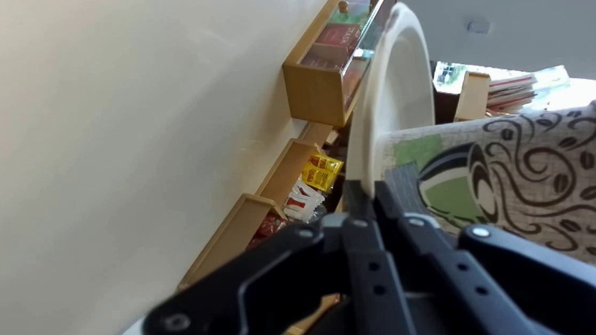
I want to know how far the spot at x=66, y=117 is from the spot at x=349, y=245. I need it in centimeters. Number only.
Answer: 25.7
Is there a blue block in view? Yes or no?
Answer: No.
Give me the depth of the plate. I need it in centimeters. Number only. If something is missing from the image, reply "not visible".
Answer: 26.4
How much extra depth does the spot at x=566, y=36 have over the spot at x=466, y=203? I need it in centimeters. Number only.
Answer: 212.4
